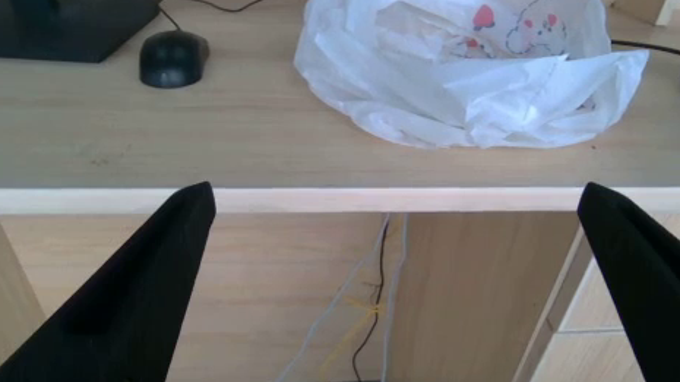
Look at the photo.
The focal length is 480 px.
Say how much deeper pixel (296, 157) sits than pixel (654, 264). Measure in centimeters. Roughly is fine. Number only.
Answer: 23
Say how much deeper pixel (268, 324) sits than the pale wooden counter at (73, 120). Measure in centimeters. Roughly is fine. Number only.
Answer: 69
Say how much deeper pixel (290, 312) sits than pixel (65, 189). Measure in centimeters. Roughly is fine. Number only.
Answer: 74
